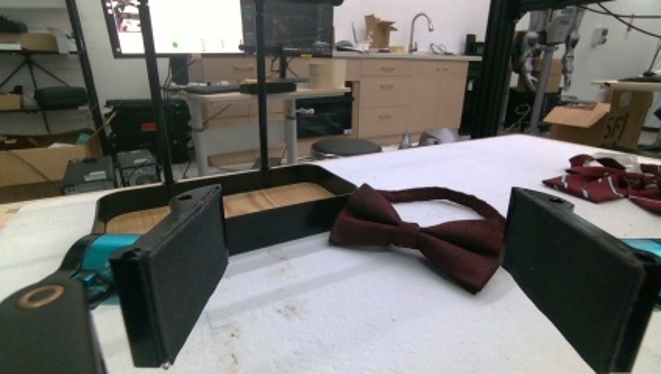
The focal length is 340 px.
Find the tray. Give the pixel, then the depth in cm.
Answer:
(273,222), 25.4 cm

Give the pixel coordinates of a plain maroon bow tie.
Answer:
(424,234)

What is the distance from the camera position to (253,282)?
21.8 cm

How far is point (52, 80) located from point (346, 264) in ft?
10.043

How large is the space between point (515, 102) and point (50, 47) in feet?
13.256

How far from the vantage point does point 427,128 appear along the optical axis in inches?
135.37

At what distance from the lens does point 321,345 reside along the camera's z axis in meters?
0.171

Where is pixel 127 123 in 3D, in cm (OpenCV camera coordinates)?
(-145.1, -44.7, 239.4)

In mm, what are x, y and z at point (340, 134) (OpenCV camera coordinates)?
(89, -470, 3072)

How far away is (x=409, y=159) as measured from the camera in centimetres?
49.5

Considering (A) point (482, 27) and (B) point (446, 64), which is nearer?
(B) point (446, 64)

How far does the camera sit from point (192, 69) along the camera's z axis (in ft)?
7.401

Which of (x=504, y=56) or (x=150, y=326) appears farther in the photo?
(x=504, y=56)

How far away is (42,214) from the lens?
310 mm

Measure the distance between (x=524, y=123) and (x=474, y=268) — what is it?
3.881 m

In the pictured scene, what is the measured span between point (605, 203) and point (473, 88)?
360.8 centimetres

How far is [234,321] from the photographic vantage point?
18.5 cm

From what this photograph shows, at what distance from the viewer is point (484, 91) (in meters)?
1.420

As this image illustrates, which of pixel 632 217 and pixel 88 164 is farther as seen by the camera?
pixel 88 164
